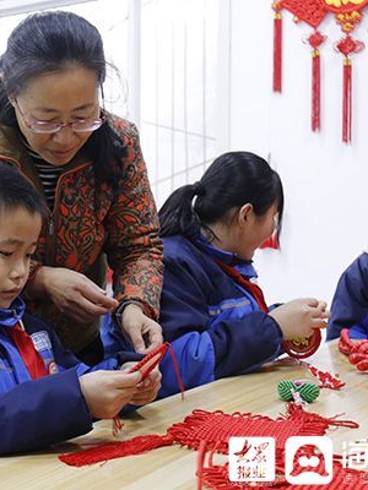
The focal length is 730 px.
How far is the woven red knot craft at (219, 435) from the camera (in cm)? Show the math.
Endpoints: (58, 458), (357, 424)
True size ≈ 38.0 cm
Apparent size = √((357 − 58)² + (458 − 424)²) = 301 px
Distance = focal length × true size / apparent size = 730 × 38.0 / 301 = 92.2 cm
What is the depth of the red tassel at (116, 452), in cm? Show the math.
Endpoints: (61, 461), (171, 437)
True size ≈ 13.3 cm
Apparent size = √((171 − 61)² + (461 − 437)²) = 113 px
Distance = focal length × true size / apparent size = 730 × 13.3 / 113 = 85.9 cm
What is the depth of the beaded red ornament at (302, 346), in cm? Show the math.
Endpoints: (283, 351), (322, 336)
True size ≈ 8.6 cm
Apparent size = √((322 − 283)² + (351 − 336)²) = 42 px
Distance = focal length × true size / apparent size = 730 × 8.6 / 42 = 149.5 cm
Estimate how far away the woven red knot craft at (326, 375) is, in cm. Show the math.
Endpoints: (307, 369), (345, 384)
True size ≈ 7.0 cm
Apparent size = √((345 − 307)² + (384 − 369)²) = 41 px
Distance = focal length × true size / apparent size = 730 × 7.0 / 41 = 124.6 cm
